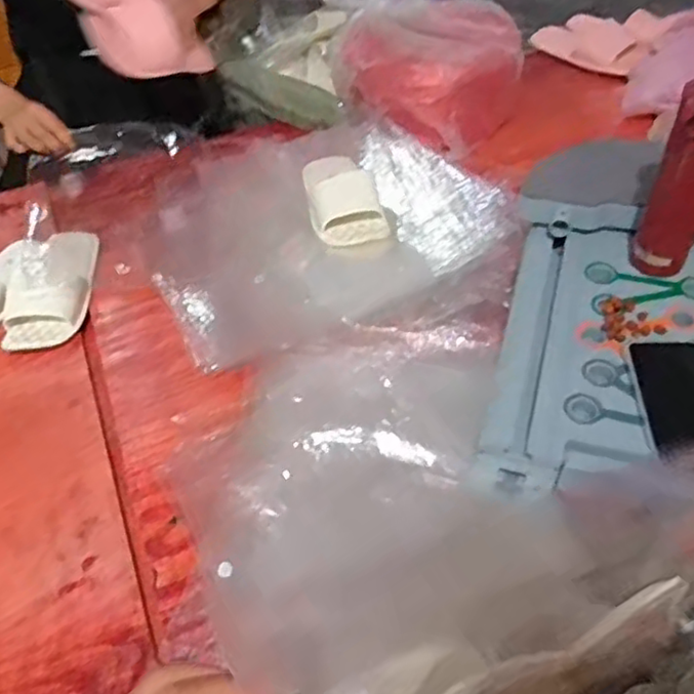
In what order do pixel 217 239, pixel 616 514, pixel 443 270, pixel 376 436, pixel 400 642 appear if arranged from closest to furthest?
1. pixel 400 642
2. pixel 616 514
3. pixel 376 436
4. pixel 443 270
5. pixel 217 239

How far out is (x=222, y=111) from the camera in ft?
4.626

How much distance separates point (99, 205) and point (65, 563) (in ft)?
2.033

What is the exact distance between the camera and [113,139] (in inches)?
42.02

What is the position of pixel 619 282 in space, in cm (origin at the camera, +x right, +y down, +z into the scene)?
(33.4, -7.7, 82.0)

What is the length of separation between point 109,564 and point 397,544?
0.969 ft

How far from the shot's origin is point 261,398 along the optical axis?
734 mm

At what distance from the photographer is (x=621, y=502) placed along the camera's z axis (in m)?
0.637

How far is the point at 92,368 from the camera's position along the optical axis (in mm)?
851

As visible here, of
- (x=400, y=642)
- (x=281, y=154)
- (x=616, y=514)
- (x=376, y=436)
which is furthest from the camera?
(x=281, y=154)

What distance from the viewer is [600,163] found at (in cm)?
85.9

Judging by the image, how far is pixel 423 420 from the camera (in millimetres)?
759

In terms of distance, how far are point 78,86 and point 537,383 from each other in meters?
1.098

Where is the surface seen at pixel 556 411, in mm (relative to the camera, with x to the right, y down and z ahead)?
(221, 69, 696)

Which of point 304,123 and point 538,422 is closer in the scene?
point 538,422

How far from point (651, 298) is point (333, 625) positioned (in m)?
0.532

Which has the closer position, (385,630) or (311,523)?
(385,630)

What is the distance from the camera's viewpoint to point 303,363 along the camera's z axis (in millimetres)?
782

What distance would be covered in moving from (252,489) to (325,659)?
0.187 metres

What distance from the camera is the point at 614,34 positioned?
135.2 cm

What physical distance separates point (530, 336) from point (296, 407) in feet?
0.928

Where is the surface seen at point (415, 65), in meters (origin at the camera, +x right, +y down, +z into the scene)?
(0.109, -0.446, 1.084)

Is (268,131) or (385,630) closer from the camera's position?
(385,630)
